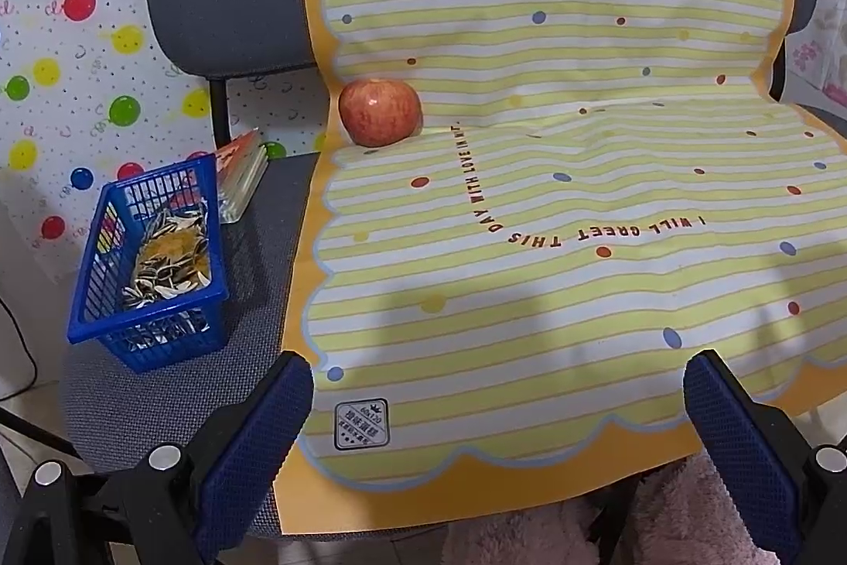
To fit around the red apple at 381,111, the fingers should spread 79 millimetres.
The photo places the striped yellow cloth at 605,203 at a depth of 345 millimetres.
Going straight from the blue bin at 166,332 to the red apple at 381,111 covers 276 millimetres.
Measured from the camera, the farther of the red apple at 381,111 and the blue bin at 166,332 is the red apple.
